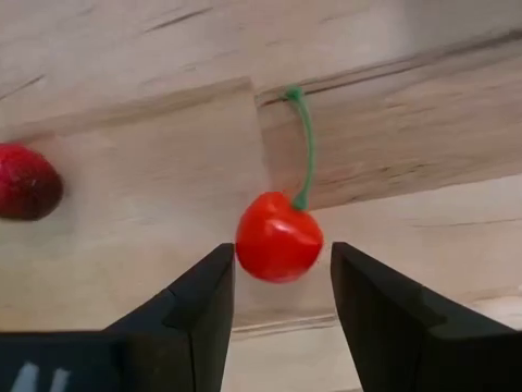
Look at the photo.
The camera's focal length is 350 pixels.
**What lateral offset do the fingertips have to make up to be aligned with the red cherry at (281, 234)? [mm] A rough figure will do.**
3 mm to the left

**vertical gripper-frame offset to the red cherry at (281, 234)? [mm] A rough figure will do.**
11 mm up

